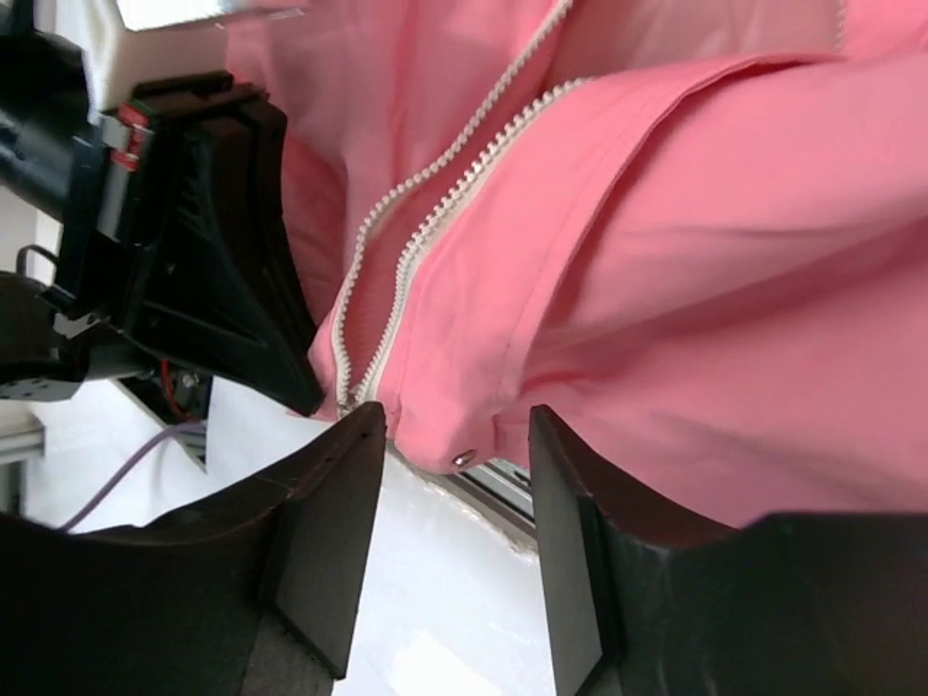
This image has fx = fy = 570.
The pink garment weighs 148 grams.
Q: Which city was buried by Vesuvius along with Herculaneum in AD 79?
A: Pompeii was buried by Vesuvius along with Herculaneum in AD 79.
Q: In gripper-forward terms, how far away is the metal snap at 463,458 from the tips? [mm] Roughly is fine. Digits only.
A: 28
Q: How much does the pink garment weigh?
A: The pink garment weighs 148 grams.
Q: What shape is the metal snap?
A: Small and round
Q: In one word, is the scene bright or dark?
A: Bright
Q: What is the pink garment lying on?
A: The pink garment is lying on a white surface.
